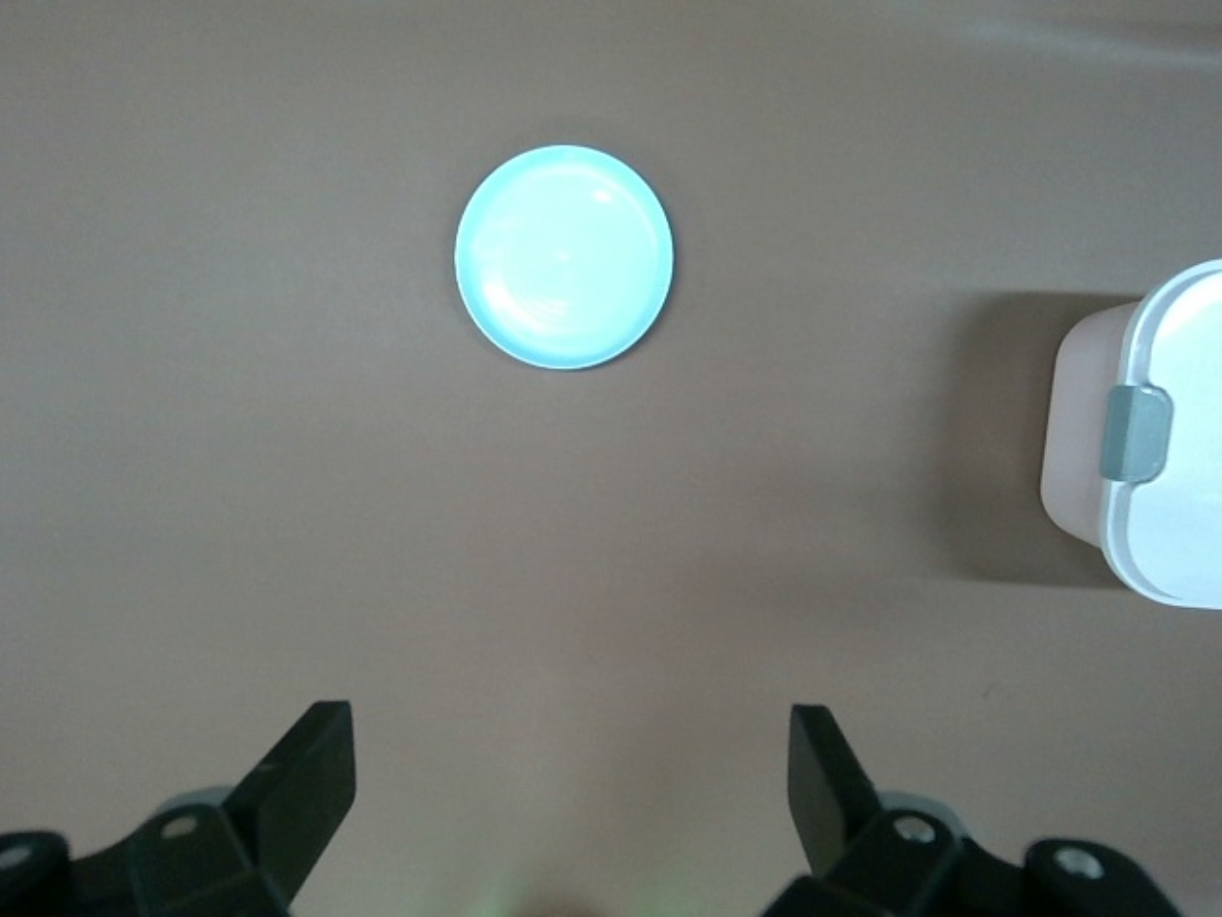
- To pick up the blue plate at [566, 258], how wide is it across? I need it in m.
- Around 0.188 meters.
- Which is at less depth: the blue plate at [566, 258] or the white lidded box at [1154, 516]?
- The white lidded box.
